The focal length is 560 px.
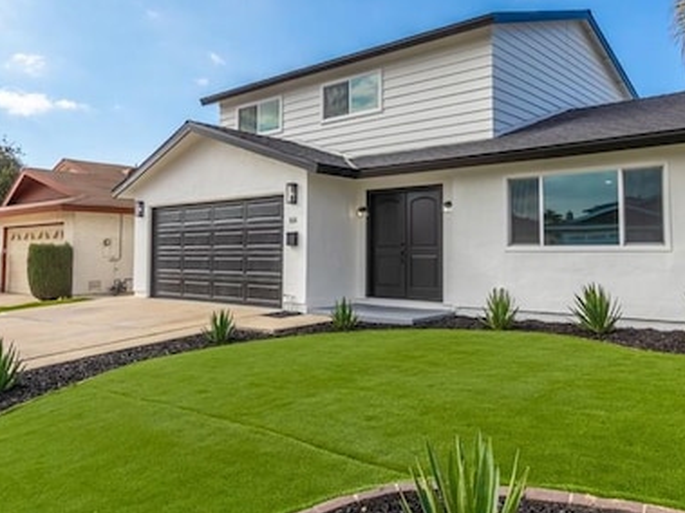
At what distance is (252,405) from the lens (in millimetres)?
5292

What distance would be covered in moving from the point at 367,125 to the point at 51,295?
10937 millimetres

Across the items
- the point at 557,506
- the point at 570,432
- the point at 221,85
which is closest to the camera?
the point at 557,506

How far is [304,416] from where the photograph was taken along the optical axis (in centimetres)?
486

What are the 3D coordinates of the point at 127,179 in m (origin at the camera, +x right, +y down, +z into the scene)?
(-5.74, -2.11, 15.41)

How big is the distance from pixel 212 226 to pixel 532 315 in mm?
7899

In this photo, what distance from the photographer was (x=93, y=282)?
18.7 metres

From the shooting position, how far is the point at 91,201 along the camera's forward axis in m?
18.4

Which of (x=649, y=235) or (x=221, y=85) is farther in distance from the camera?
(x=221, y=85)

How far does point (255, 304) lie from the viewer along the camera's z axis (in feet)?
42.1

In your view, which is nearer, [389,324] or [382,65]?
[389,324]

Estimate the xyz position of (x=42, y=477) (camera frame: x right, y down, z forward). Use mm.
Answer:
(-2031, 1499, 4103)

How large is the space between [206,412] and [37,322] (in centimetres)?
815

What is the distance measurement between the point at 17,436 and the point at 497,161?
7840 millimetres

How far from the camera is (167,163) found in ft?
48.1

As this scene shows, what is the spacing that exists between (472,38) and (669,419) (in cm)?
935

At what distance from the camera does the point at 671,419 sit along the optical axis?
4131mm

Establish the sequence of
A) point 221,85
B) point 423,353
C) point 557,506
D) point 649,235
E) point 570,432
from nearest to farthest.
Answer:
point 557,506 < point 570,432 < point 423,353 < point 649,235 < point 221,85

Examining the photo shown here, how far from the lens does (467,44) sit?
11519 mm

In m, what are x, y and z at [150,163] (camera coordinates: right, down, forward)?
(-4.84, -2.41, 14.52)

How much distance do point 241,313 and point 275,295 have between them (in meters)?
0.95

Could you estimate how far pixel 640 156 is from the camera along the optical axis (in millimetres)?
8333

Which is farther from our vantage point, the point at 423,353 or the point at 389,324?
the point at 389,324
